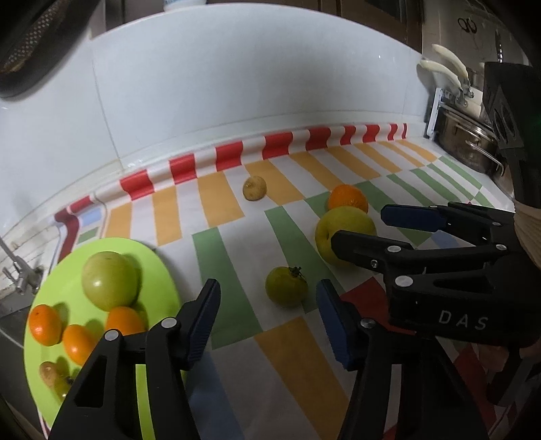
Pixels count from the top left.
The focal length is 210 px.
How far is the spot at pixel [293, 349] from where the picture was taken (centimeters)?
12 cm
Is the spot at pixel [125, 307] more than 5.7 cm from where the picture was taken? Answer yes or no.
yes
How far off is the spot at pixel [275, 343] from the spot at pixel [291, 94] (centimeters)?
32 cm
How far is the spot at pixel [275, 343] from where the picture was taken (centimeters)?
12 cm
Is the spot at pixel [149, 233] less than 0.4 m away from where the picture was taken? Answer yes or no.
yes
